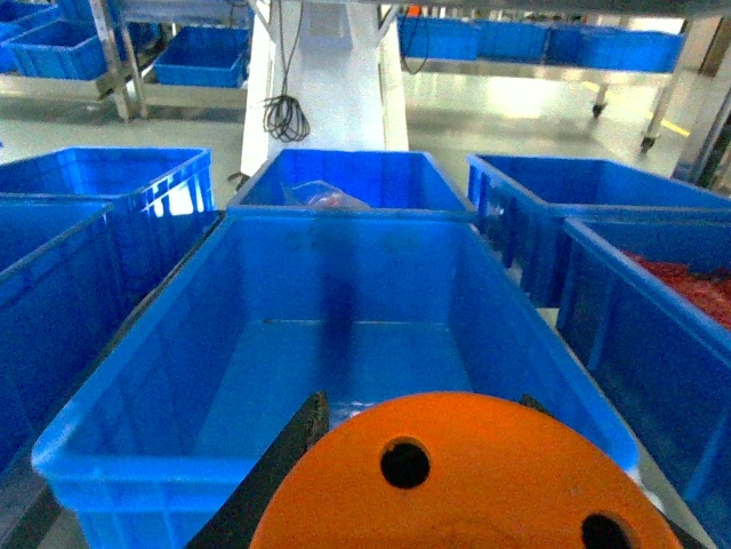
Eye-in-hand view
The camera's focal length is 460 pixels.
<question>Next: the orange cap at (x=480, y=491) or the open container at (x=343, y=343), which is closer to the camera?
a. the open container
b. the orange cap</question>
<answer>b.</answer>
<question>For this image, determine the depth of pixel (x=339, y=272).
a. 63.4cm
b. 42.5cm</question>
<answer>a.</answer>
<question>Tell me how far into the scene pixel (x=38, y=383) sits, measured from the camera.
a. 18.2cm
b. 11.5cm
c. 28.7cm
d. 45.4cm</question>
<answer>d.</answer>
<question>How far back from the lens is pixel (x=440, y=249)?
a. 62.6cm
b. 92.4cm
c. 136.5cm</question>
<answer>a.</answer>
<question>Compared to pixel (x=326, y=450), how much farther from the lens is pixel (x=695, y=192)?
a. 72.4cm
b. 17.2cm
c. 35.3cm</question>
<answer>a.</answer>
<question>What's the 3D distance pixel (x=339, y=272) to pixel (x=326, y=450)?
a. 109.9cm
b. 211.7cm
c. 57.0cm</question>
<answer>c.</answer>
